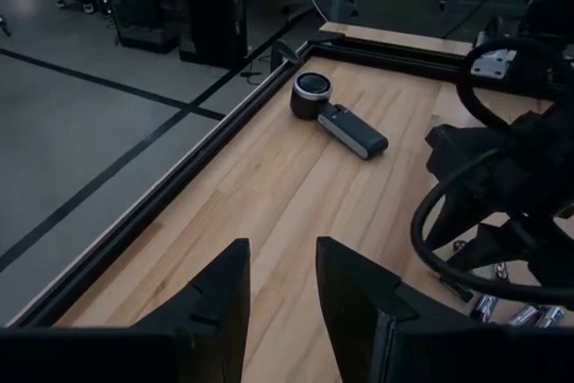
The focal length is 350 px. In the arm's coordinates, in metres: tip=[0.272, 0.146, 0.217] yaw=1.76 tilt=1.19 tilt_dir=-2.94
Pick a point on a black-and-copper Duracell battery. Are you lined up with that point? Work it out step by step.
Black-and-copper Duracell battery: at (552, 317)
Spot straight below the gripper: below the image
Offset right in the image ~ 0.252 m
Offset up in the image ~ 0.083 m
Image right, in the arm's axes = (cos(yaw), sin(yaw)) = (cos(1.76), sin(1.76)) = (-0.188, 0.982)
Image up, in the arm's axes = (-sin(yaw), cos(yaw)) = (-0.982, -0.188)
Move = offset right * image right + offset up * image up = 0.252 * (-0.188, 0.982) + 0.083 * (-0.982, -0.188) = (-0.129, 0.232) m
Target = tip + move = (0.272, 0.146) + (-0.129, 0.232) = (0.143, 0.378) m
Distance to move = sqrt((-0.129)**2 + 0.232**2) = 0.265 m
Lined up (within 0.02 m)? 0.265 >= 0.02, so no
